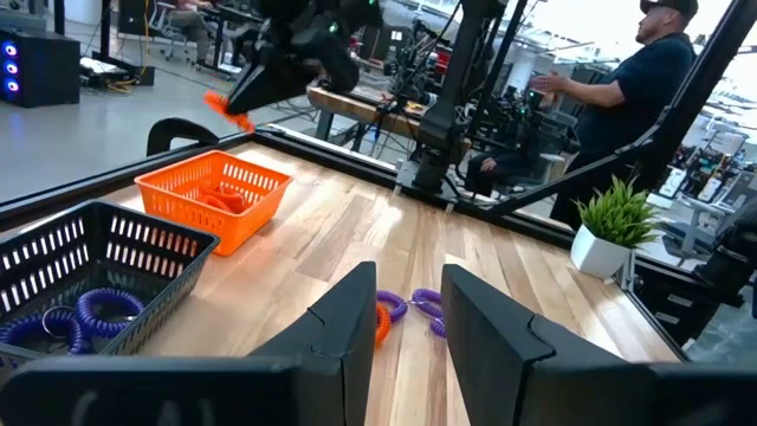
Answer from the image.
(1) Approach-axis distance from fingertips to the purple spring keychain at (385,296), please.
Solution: 254 millimeters
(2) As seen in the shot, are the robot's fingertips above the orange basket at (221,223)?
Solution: No
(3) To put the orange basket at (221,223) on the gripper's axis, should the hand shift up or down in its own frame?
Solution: Down
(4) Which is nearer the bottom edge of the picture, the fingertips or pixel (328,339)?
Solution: Pixel (328,339)
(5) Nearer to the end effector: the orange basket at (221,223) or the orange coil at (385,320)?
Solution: The orange coil
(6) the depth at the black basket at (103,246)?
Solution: 331 millimeters
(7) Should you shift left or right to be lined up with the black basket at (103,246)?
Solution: Left
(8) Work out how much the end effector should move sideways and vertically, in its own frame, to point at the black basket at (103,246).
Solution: 254 millimeters left; 82 millimeters down
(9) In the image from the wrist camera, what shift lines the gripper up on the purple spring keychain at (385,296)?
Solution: 8 millimeters left; 161 millimeters down
